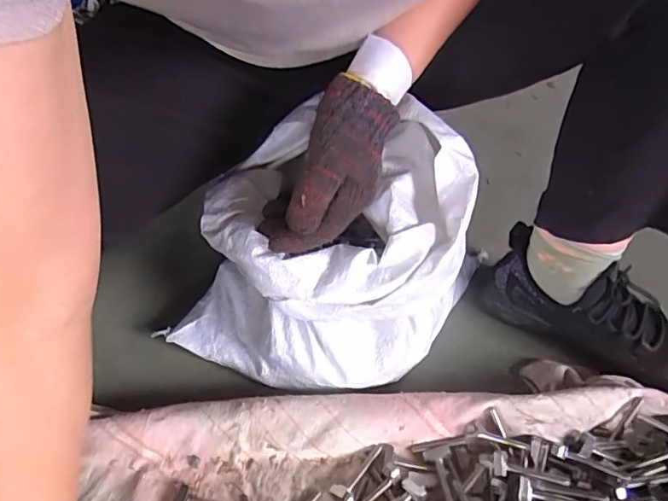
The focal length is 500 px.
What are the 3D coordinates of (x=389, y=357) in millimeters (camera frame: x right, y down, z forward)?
(51, 98, 461)

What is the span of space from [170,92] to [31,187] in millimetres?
206

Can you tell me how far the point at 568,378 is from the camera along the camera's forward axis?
0.51 m

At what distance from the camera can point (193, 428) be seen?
463mm

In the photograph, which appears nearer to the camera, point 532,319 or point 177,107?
point 177,107

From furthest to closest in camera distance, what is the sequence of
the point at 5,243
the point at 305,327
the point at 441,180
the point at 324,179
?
the point at 305,327, the point at 441,180, the point at 324,179, the point at 5,243

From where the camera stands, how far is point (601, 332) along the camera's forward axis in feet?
1.60

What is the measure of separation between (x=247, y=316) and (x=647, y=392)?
1.284ft

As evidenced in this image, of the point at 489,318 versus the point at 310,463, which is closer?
the point at 310,463

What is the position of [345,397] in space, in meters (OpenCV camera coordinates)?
(0.011, 0.142, 0.480)

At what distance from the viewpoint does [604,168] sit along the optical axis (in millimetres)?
400

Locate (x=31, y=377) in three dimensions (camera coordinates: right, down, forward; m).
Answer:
(-0.170, 0.072, 0.276)

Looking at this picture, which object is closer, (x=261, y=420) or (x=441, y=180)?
(x=441, y=180)

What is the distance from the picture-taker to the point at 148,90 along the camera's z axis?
0.39m

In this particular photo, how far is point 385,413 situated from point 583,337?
218 millimetres

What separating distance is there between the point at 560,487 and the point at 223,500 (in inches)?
11.66

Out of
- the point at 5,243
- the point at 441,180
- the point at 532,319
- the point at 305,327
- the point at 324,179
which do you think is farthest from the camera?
the point at 532,319

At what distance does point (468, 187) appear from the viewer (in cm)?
40.0

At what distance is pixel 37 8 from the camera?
0.20 metres

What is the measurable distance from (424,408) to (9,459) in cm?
33.1

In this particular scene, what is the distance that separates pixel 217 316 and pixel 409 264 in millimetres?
249

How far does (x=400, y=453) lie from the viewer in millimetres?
475

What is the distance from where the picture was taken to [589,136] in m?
0.41
